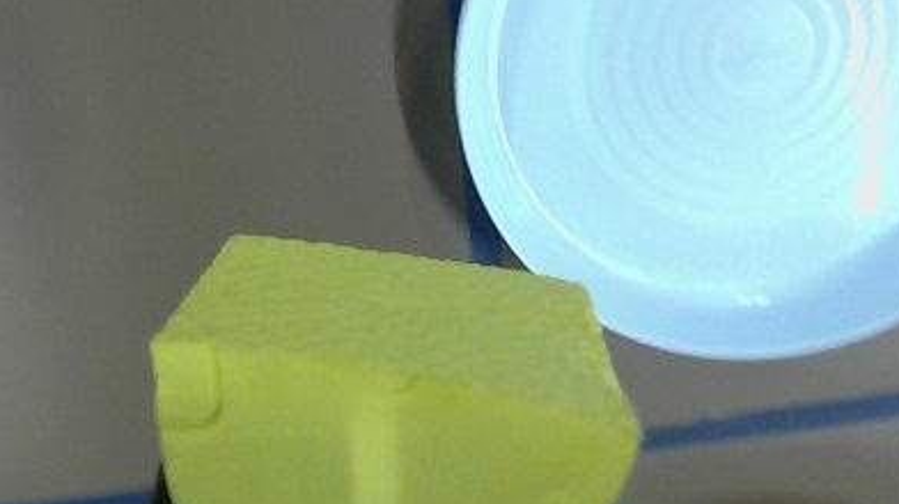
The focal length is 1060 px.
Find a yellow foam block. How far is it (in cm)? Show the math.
Location: (397, 436)
Edge pixels: (163, 457), (631, 457)
Apparent span = 631 - 163 = 468 px
True span ≈ 5.4 cm
Depth = focal length * true span / apparent span = 1060 * 5.4 / 468 = 12.2 cm
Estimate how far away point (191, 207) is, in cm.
32.9
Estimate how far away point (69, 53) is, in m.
0.316
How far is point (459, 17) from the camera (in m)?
0.316
